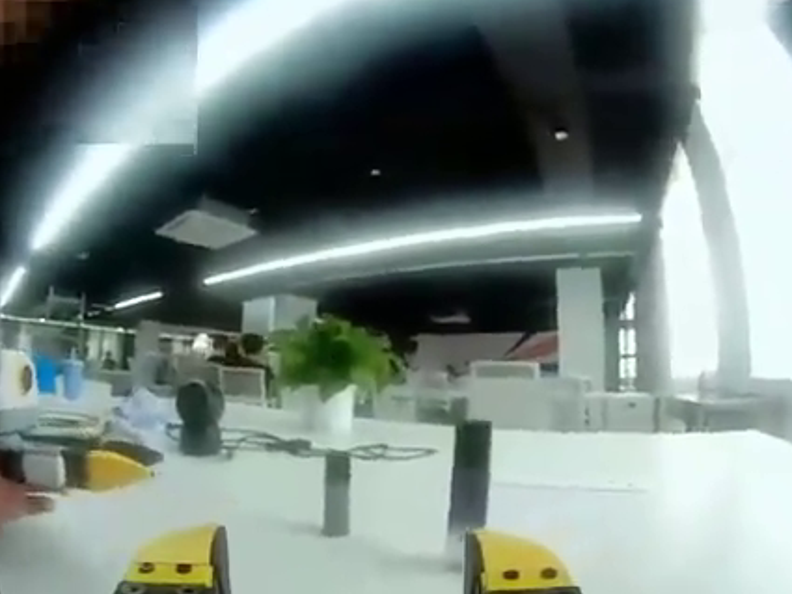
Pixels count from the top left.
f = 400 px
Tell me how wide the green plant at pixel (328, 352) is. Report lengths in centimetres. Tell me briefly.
roughly 19.5 cm

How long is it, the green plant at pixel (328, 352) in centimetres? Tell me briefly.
29.7 cm, roughly.

